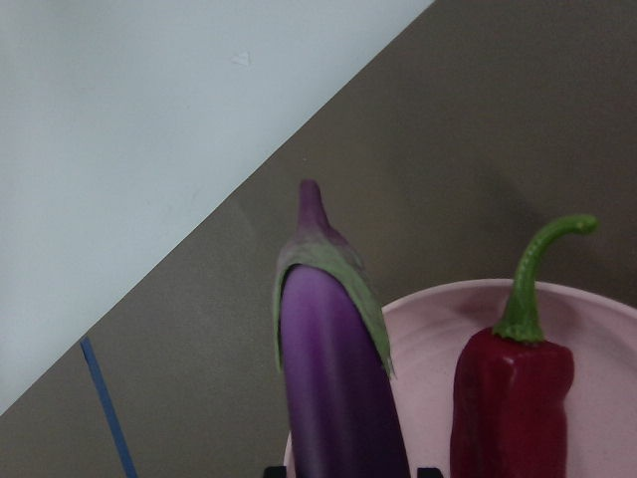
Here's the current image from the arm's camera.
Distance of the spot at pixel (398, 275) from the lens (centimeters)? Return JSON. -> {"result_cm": 22.4}
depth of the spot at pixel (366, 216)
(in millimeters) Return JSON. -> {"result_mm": 232}
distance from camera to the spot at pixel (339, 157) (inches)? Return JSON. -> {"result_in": 9.6}
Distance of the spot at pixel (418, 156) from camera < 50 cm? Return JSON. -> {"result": true}
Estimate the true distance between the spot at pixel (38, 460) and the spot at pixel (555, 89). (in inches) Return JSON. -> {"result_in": 16.7}
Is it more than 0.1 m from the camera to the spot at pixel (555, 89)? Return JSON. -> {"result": true}
